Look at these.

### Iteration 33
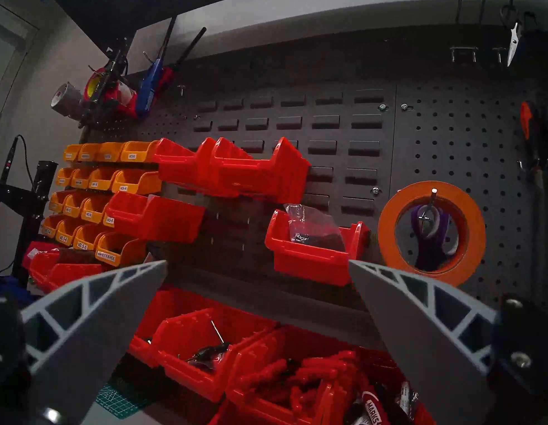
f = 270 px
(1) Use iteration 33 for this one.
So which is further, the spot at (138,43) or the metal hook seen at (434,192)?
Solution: The spot at (138,43) is farther.
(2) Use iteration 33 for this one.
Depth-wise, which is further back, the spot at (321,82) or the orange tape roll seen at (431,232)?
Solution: The spot at (321,82) sits farther back.

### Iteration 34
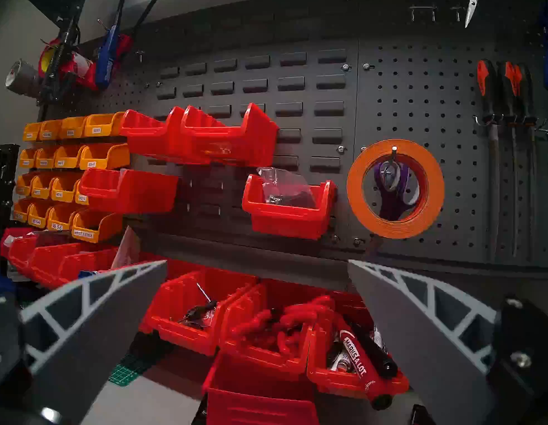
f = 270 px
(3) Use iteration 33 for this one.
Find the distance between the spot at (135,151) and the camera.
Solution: The spot at (135,151) sits about 57.2 cm away.
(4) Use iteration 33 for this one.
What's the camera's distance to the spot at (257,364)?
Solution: Roughly 31.0 cm.
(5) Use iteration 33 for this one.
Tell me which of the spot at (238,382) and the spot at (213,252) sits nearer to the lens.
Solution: That would be the spot at (238,382).
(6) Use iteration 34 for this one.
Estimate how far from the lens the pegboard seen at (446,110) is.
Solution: Its depth is about 41.1 cm.
